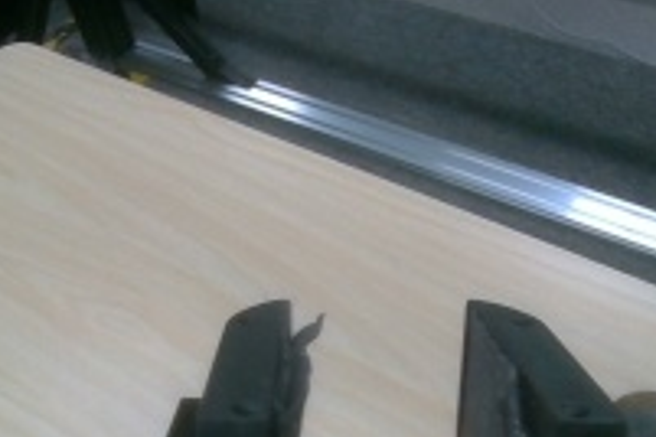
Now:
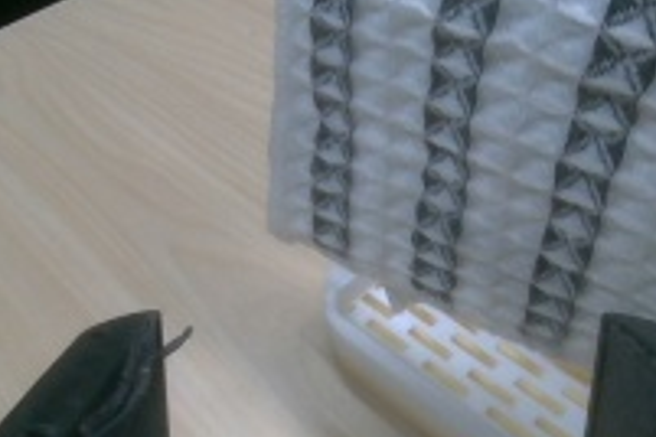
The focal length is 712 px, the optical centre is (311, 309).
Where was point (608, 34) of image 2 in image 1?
out of view
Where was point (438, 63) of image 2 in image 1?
out of view
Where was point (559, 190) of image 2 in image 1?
out of view
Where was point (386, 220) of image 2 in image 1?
out of view
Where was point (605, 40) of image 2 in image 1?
out of view
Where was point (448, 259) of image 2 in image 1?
out of view
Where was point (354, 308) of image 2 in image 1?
out of view
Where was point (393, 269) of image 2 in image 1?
out of view
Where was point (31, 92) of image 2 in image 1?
out of view
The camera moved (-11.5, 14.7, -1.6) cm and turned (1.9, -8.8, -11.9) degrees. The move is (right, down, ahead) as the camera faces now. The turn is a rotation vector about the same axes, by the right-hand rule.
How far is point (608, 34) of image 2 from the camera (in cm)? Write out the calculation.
Match in image 1: out of view, so can't triangulate
Depth by eye ≈ 13.7 cm
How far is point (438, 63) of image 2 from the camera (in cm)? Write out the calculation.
Match in image 1: out of view, so can't triangulate
Depth by eye ≈ 16.6 cm
